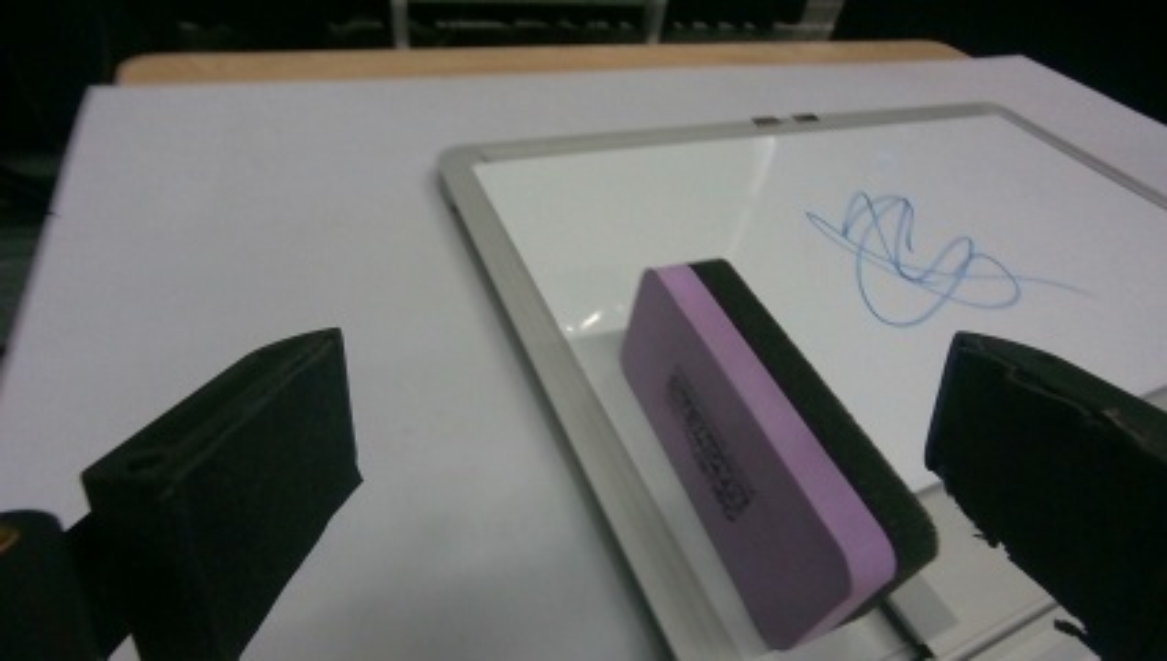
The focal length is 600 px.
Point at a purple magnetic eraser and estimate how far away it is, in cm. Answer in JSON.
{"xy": [791, 527], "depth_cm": 14.5}
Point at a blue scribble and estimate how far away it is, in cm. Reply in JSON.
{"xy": [959, 279], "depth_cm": 29.5}
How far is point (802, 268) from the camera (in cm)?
28.5
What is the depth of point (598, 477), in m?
0.190
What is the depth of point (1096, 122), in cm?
50.3
